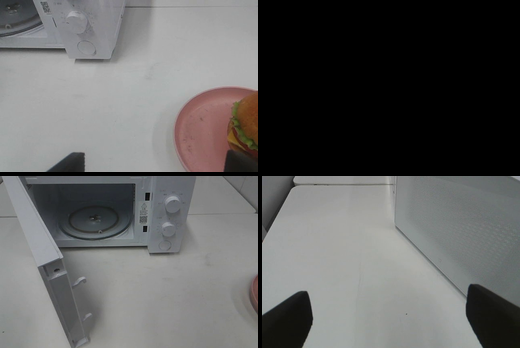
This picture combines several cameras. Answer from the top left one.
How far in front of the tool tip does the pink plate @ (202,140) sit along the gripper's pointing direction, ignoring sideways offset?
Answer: 24 cm
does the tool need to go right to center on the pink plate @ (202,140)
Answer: yes
